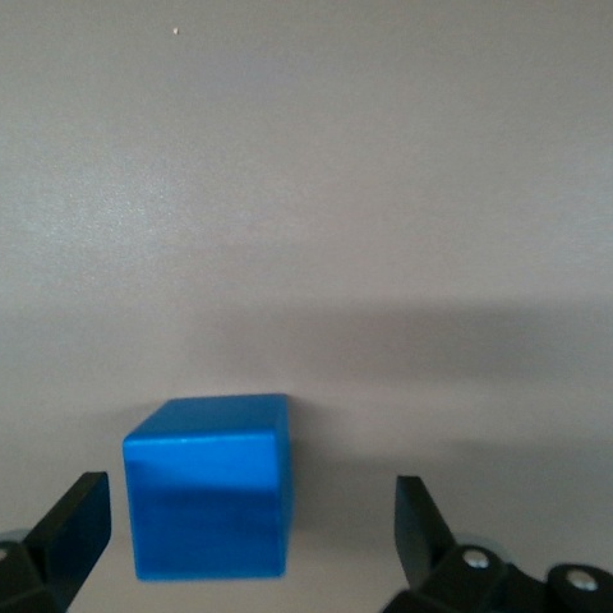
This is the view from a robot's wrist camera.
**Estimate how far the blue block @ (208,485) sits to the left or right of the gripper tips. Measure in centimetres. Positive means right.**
-1.5

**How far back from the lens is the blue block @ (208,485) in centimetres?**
15.6

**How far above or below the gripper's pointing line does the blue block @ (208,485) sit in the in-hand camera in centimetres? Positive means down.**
-0.4

